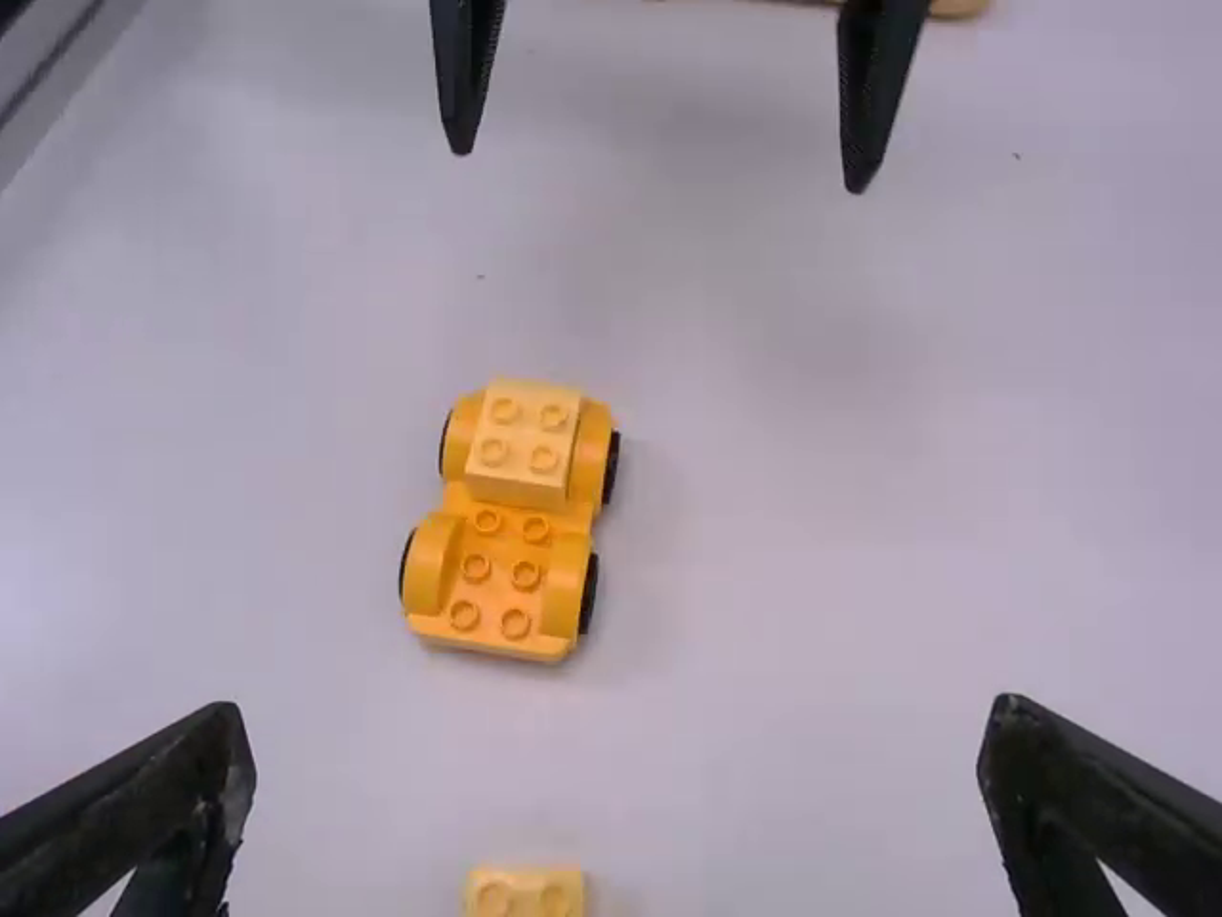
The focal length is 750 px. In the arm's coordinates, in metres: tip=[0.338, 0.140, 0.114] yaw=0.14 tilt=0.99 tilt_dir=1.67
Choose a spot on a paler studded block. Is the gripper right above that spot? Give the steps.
Paler studded block: pixel (520, 446)
Going straight down, the gripper lands at: (590, 839)
Gap right in the image ~ -0.025 m
Gap up in the image ~ 0.113 m
Image right, in the arm's axes = (cos(yaw), sin(yaw)) = (cos(0.14), sin(0.14)) = (0.990, 0.140)
Image up, in the arm's axes = (-sin(yaw), cos(yaw)) = (-0.140, 0.990)
Move = gap right * image right + gap up * image up = -0.025 * (0.990, 0.140) + 0.113 * (-0.140, 0.990) = (-0.041, 0.108) m
New position = tip + move = (0.338, 0.140) + (-0.041, 0.108) = (0.297, 0.248) m
Length of the move = sqrt((-0.041)**2 + 0.108**2) = 0.116 m
Lined up (within 0.02 m)? 0.116 >= 0.02, so no
